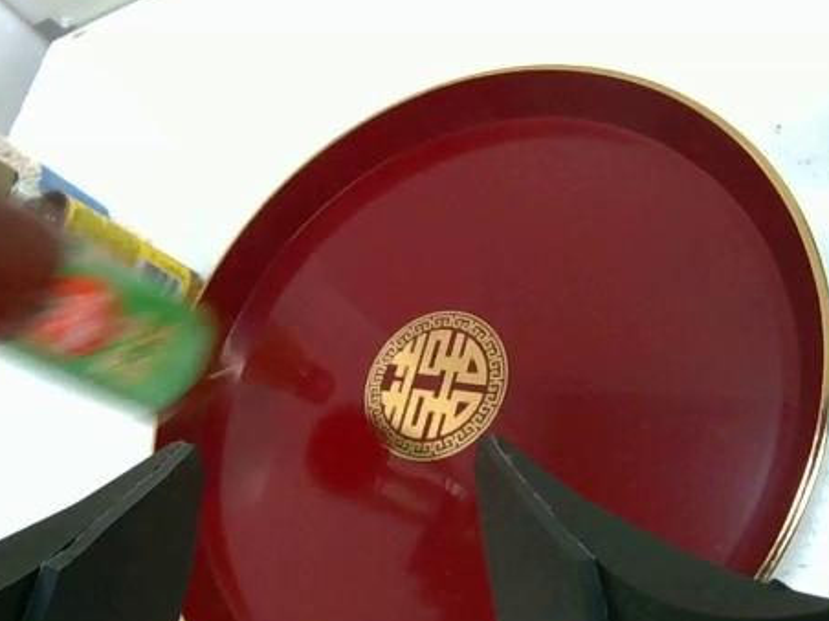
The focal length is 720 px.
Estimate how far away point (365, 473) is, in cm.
32.1
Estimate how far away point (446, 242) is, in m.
0.35
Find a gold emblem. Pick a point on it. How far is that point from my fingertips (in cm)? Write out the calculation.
Where the fingertips would meet: pixel (336, 455), depth ≈ 14.9 cm
Gold emblem: pixel (437, 381), depth ≈ 31.9 cm
Ahead = object depth - fingertip depth = 31.9 - 14.9 = 17.0 cm
Right of the fingertips ≈ 3.9 cm
Down from the fingertips ≈ -1.0 cm
Distance = √(ahead² + right² + down²) = √(17.0² + 3.9² + (-1.0)²) = 17.5 cm
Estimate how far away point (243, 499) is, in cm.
35.6
